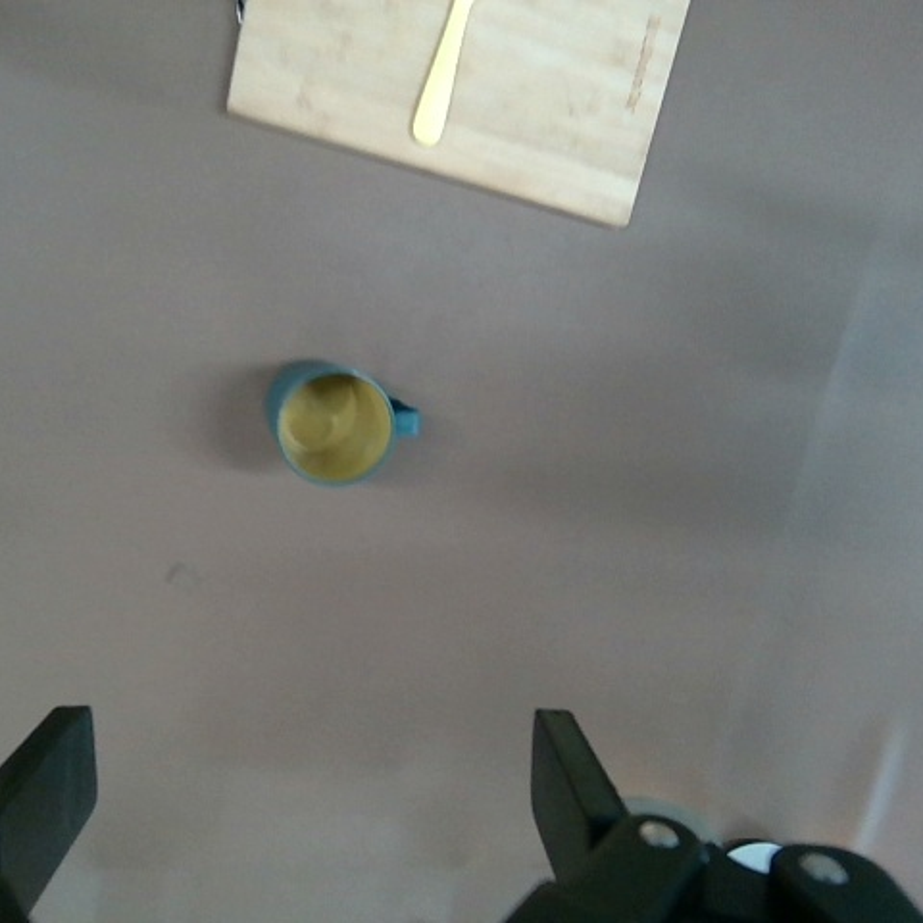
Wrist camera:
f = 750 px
Query: How far is the cup at (x=335, y=424) from my fingertips (centimetres)? Leave out the unit.
Result: 44.7
